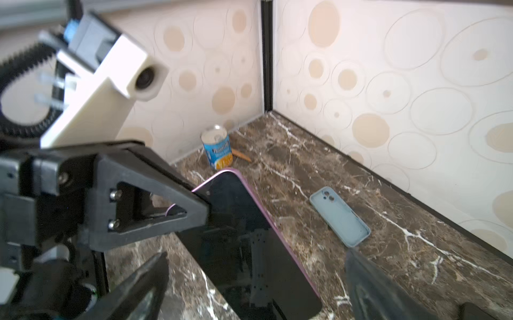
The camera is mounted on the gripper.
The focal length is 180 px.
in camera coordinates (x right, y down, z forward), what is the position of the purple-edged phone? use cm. -1.3, 6.8, 14.3
